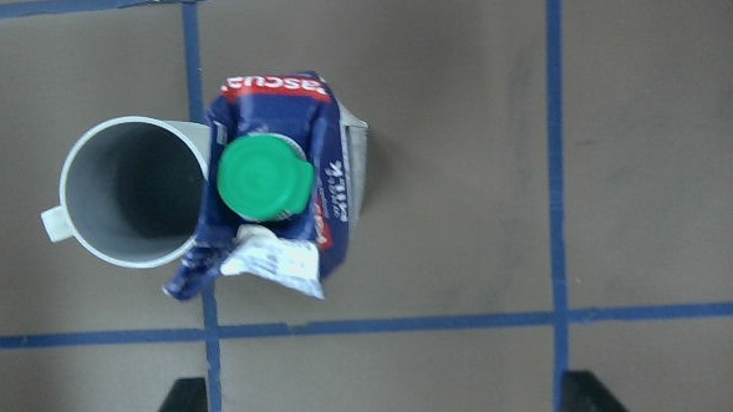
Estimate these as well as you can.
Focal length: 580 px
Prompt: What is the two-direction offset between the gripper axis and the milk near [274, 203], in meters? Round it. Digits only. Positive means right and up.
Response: [-0.03, 0.04]

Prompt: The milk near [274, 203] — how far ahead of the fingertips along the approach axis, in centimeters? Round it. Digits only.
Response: 5

